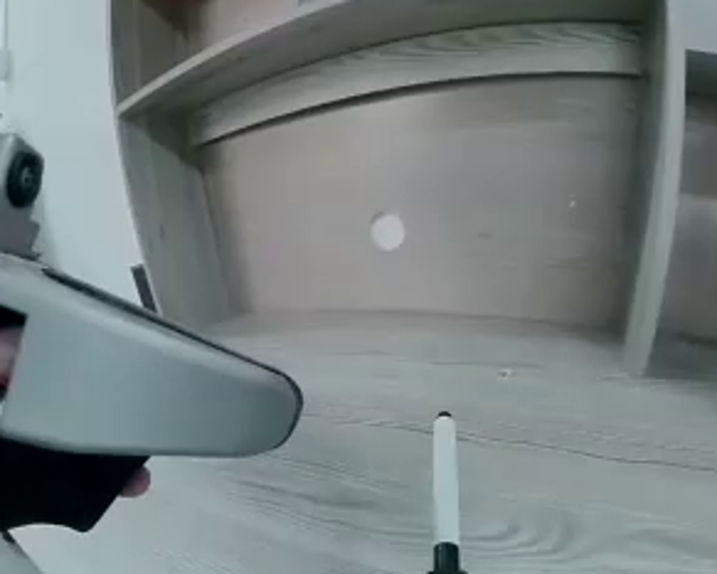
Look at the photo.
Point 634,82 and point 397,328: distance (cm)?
~37.7 cm.
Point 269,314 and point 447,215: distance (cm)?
~32.3 cm.
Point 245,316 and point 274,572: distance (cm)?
~51.5 cm.
